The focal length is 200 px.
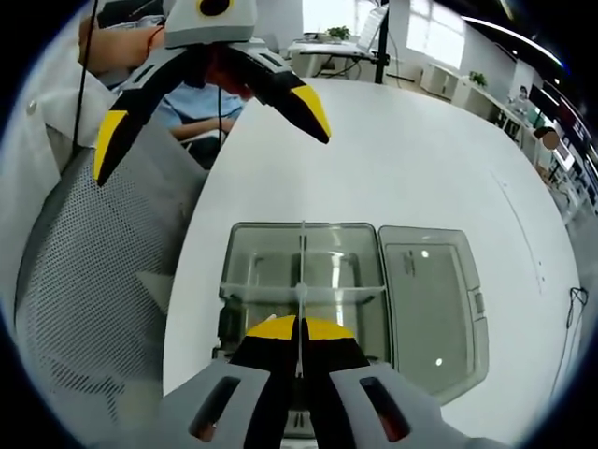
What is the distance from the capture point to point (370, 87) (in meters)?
0.489

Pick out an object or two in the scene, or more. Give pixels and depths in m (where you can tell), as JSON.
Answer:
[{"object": "box", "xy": [257, 271], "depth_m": 0.180}, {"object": "mesh chair", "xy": [85, 310]}, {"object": "thin clear divider", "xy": [301, 267]}]

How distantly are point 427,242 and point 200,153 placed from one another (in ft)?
2.858

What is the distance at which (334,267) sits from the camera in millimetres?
180

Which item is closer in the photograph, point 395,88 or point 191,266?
point 191,266

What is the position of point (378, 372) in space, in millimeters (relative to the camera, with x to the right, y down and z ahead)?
(28, 51, 52)

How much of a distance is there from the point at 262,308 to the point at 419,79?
5383mm

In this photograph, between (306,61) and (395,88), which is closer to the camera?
(395,88)

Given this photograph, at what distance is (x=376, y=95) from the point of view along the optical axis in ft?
1.446

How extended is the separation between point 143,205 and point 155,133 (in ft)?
0.308

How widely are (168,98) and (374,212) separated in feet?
2.864

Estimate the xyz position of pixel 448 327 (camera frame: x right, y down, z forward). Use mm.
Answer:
(131, 87, 120)

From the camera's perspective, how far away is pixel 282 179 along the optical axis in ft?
0.815

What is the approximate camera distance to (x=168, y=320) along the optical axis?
0.152 meters

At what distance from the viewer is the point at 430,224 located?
20.5cm

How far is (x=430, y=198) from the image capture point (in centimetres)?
22.7

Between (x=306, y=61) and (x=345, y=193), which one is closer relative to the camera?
(x=345, y=193)

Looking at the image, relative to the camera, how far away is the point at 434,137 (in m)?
0.325
